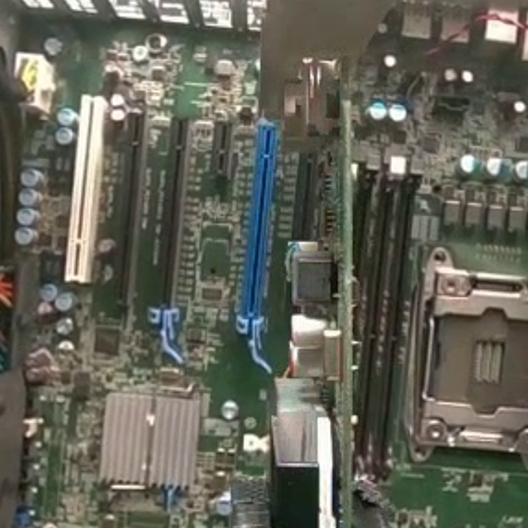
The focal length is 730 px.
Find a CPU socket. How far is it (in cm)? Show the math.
Position in the image: (484, 327)
Opposite edges: (484, 450), (489, 274)
Size in the image = sqrt((489 - 484)**2 + (450 - 274)**2) = 176 px
Physical size ~ 8.4 cm
Depth = focal length * physical size / size in the image = 730 * 8.4 / 176 = 34.8 cm
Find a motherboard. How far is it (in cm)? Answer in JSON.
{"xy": [501, 220], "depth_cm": 34.5}
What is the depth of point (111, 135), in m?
0.343
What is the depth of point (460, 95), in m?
0.347
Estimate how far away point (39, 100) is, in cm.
32.9
